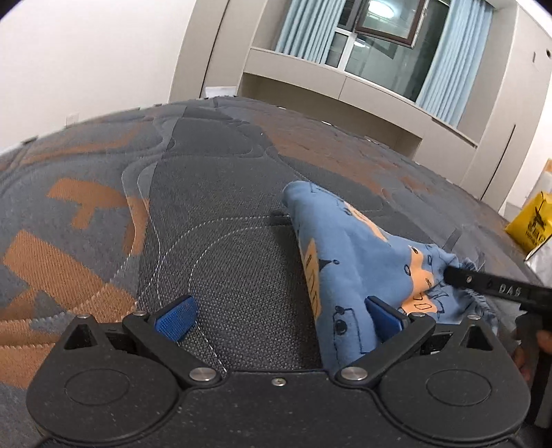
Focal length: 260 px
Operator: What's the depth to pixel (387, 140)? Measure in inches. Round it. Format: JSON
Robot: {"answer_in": 77}
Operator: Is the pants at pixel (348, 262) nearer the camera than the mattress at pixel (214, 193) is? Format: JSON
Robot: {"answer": true}
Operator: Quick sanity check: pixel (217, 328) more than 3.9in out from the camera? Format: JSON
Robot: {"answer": true}
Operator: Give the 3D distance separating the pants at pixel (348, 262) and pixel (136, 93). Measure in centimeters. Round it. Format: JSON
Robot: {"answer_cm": 180}
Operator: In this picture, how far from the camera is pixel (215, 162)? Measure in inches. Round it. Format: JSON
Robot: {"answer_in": 14}
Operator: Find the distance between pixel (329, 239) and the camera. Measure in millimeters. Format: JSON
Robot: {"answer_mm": 166}
